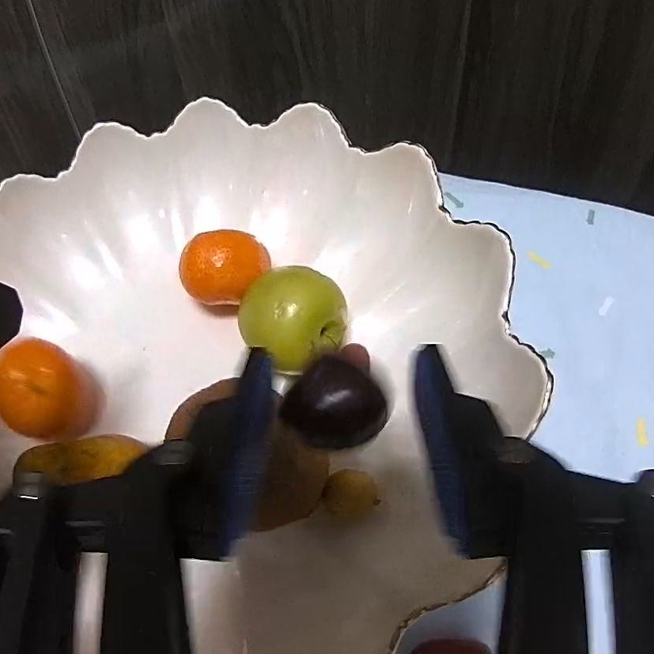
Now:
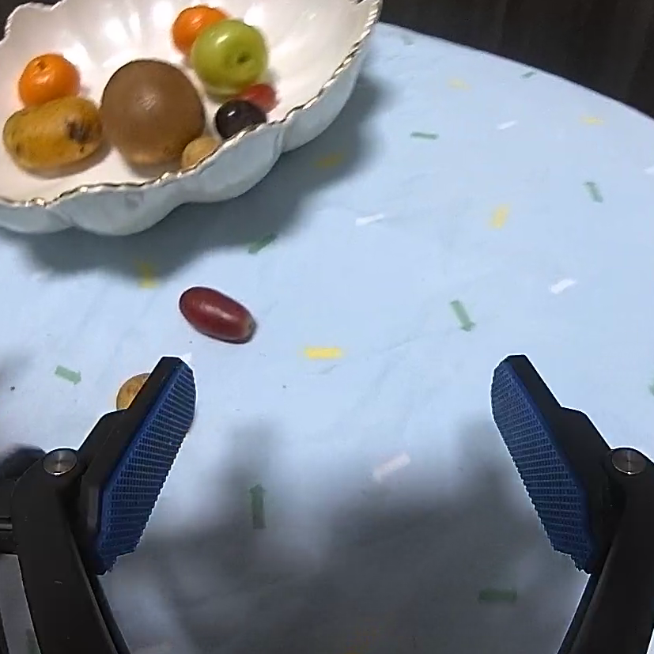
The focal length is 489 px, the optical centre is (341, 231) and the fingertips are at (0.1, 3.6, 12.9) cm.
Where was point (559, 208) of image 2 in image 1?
out of view
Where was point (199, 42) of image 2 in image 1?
[253, 307]
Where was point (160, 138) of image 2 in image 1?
[300, 504]
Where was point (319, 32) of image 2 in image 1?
[373, 233]
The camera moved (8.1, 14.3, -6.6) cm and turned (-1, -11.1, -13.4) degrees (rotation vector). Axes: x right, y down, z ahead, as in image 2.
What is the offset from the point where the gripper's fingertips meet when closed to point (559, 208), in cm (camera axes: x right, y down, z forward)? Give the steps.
Match in image 1: out of view, so can't triangulate
Depth by eye: about 23.7 cm
Right of the camera: about 11.4 cm
Down from the camera: about -1.2 cm
From the fingertips = (right, down, depth) - fingertips = (11.4, -1.2, 23.7) - (0.1, 3.6, 12.9) = (11.3, -4.8, 10.8) cm
Between the fingers? no
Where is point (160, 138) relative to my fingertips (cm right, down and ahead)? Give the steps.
Match in image 1: (300, 504)
Lens distortion: too large to triangulate
Depth by eye: about 22.9 cm
Right of the camera: about -9.0 cm
Down from the camera: about -4.6 cm
From the fingertips = (right, down, depth) - fingertips = (-9.0, -4.6, 22.9) - (0.1, 3.6, 12.9) = (-9.1, -8.2, 10.0) cm
Between the fingers? no
